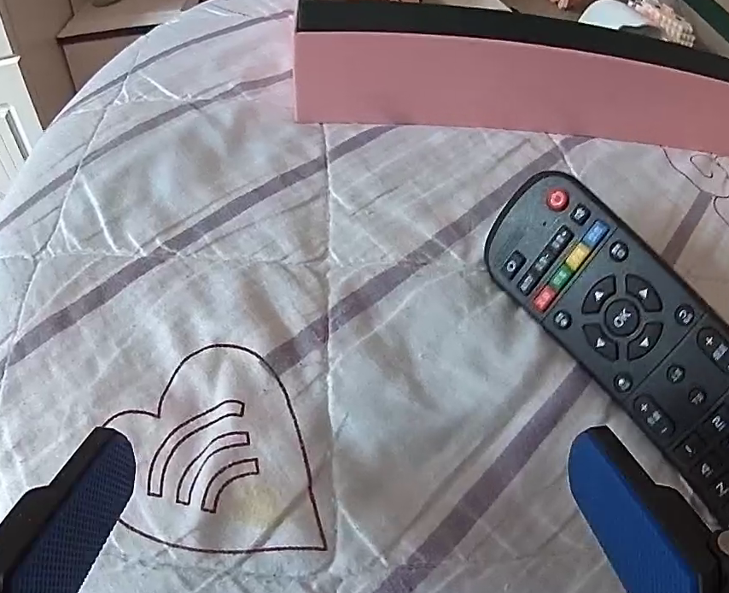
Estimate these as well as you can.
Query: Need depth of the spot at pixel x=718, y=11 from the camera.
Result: ~10.3 inches
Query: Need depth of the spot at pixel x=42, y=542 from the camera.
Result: ~2.7 inches
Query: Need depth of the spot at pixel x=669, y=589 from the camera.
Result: ~2.6 inches
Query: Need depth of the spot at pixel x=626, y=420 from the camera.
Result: ~5.8 inches
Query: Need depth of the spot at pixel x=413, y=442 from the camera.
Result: ~5.6 inches
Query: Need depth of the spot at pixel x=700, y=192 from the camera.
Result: ~8.7 inches
